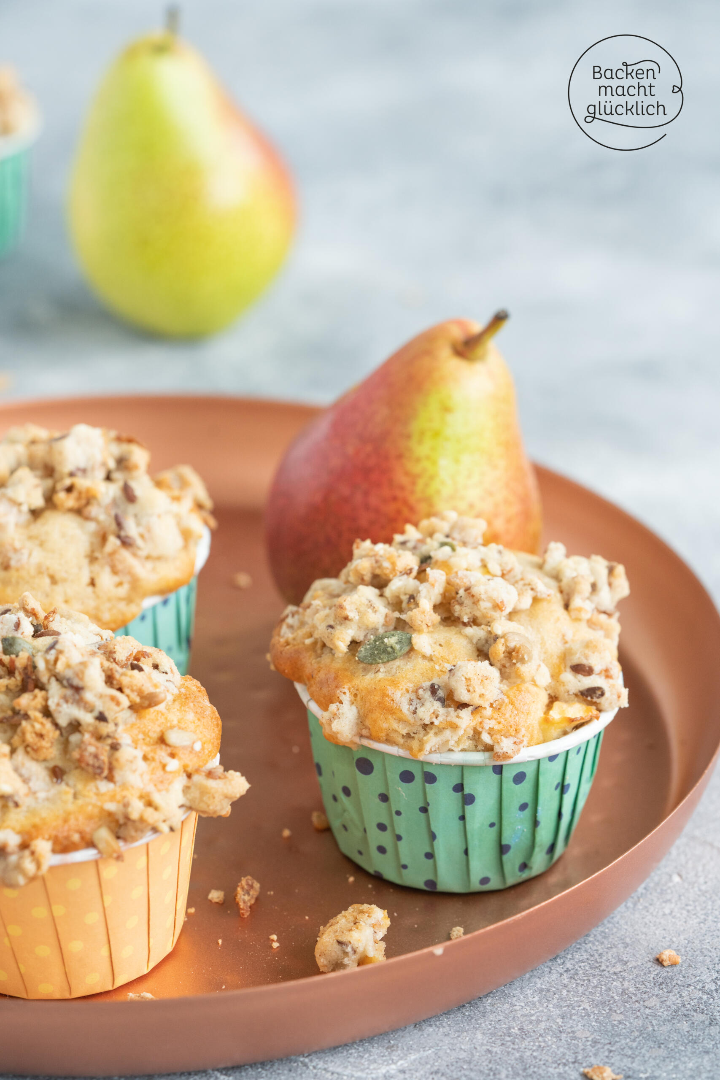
1. Before I do anything, I need to know how wide the red and yellow pear at (405, 458) is.
72 mm
2. I'm curious how wide the muffin at (456, 699) is.
73 mm
3. 40 mm wide hole, the pear at (176, 195) pass or not
no
4. How long is the white paper liner at (481, 754), as best you can tell?
60 mm
5. Say how far the red and yellow pear at (405, 458) is from the white paper liner at (481, 754).
99 mm
6. I want the one farther from the camera, the red and yellow pear at (405, 458) or the pleated paper cup at (454, 808).
the red and yellow pear
